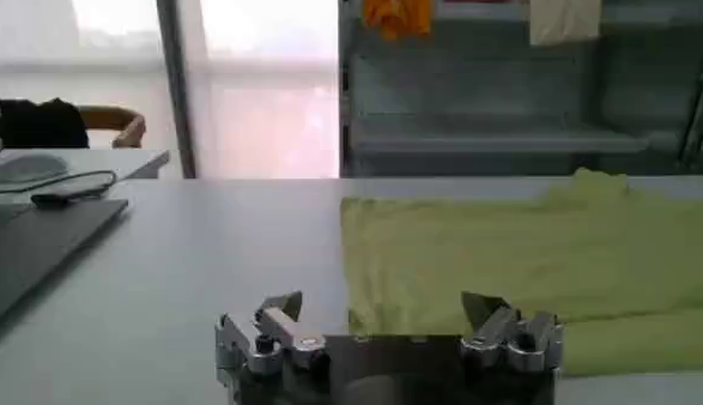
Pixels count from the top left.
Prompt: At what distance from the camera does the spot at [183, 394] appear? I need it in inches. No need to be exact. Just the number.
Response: 9

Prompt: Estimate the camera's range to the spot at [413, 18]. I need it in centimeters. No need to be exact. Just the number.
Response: 102

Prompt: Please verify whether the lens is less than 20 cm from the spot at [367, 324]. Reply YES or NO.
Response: NO.

